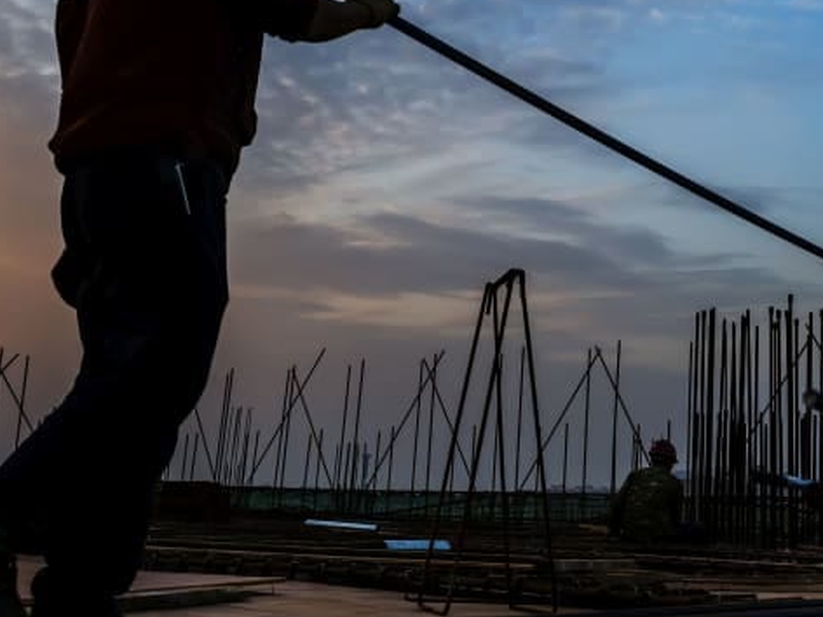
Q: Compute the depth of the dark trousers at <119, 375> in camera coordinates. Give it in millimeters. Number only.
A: 2735
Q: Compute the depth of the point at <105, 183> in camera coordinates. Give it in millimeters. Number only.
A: 2864
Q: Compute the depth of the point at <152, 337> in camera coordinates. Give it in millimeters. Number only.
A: 2791
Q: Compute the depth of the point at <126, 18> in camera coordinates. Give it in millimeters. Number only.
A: 2970
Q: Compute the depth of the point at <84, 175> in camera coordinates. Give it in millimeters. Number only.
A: 2903
